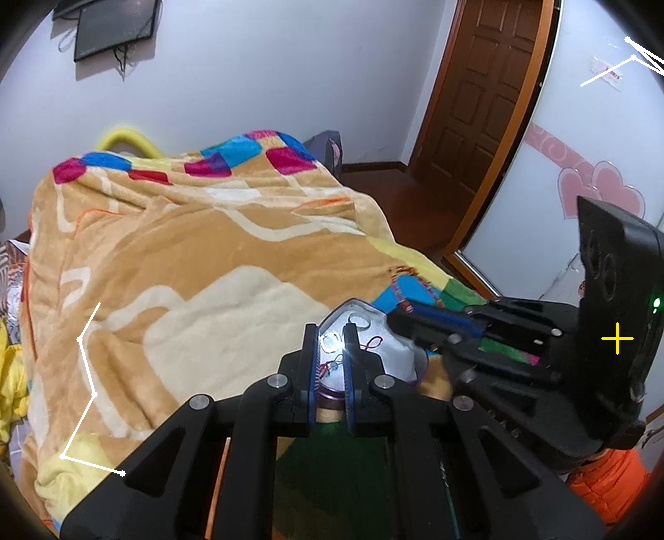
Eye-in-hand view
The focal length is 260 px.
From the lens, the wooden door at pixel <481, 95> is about 1234 millimeters away.
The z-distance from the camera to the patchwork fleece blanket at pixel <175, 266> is 234 millimeters.
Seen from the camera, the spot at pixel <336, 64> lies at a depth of 1144 millimeters.
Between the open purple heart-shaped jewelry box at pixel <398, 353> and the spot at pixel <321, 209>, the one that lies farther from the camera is the spot at pixel <321, 209>.
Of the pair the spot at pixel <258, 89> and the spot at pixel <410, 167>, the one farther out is the spot at pixel <410, 167>.
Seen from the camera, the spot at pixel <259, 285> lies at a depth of 262 millimeters.
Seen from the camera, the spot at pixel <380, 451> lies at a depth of 157 millimeters.
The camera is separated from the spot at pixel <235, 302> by 243 millimeters.
